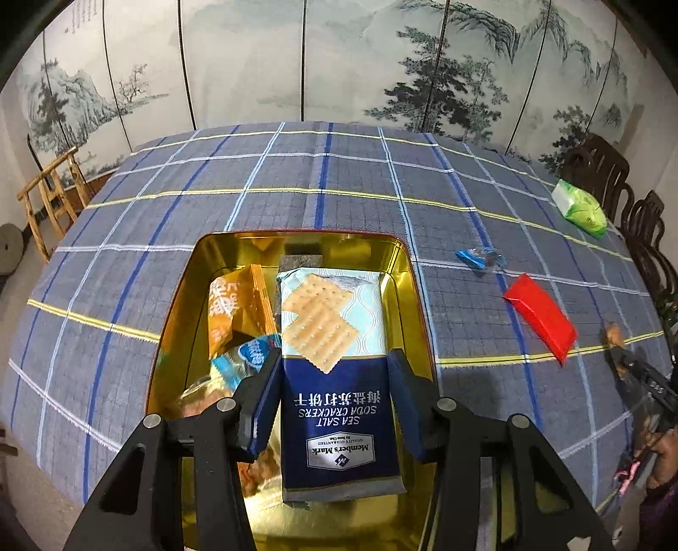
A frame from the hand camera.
Quick one: depth of pixel (378, 88), in centimetres? A rough figure will do. Number only. 77
which is nearer, pixel (319, 88) or pixel (488, 197) pixel (488, 197)
What's the range from the camera to pixel (119, 307), in centimetres? A rough figure will do. Number only. 20
How far back from the lens is pixel (279, 378), in centimetres? A rough figure will do. Number only. 10
Quick one: depth of pixel (192, 201), in centimetres? A rough figure will do. Number only. 30
